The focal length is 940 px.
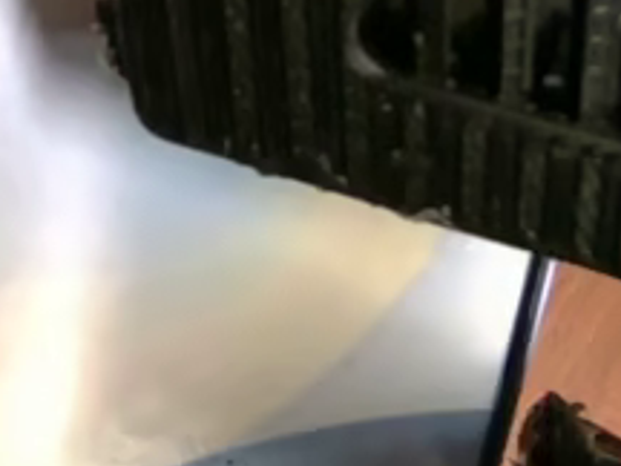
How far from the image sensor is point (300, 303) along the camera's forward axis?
15.7cm

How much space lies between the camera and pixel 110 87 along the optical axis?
4.33 inches

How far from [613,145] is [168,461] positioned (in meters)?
0.105

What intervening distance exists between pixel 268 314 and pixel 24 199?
0.054 meters

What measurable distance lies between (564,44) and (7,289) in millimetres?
76

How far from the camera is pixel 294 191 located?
14.4 cm

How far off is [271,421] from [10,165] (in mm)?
76

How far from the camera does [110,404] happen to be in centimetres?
13.5

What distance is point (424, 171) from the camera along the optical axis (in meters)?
0.067

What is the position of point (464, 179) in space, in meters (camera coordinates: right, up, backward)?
(0.010, 0.004, -0.066)

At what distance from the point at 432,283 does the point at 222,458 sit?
0.052 m

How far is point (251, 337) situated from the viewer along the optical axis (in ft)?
0.498

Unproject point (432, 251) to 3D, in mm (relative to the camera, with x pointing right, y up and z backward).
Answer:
(21, -3, -178)

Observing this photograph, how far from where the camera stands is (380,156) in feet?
0.222

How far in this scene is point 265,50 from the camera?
0.065m

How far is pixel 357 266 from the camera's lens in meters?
0.164

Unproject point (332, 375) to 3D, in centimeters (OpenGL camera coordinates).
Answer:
(0.3, -2.5, -17.1)
